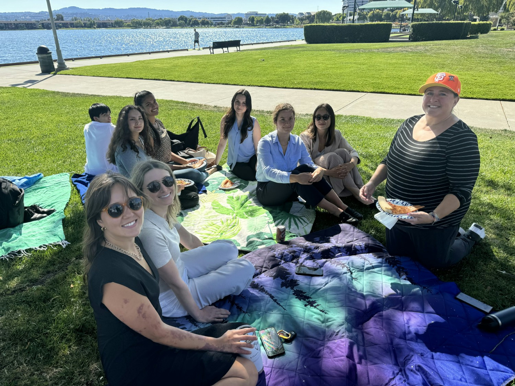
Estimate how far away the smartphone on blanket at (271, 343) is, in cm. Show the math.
Edge pixels: (266, 328), (276, 355)
Actual size ~ 23.0 cm
Apparent size = sqrt((276 - 266)**2 + (355 - 328)**2) = 29 px
Focal length ~ 350 px
Depth = focal length * actual size / apparent size = 350 * 23.0 / 29 = 277.6 cm
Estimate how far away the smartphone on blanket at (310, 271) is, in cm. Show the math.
Edge pixels: (295, 269), (323, 272)
Actual size ~ 28.5 cm
Apparent size = sqrt((323 - 295)**2 + (272 - 269)**2) = 28 px
Depth = focal length * actual size / apparent size = 350 * 28.5 / 28 = 356.2 cm
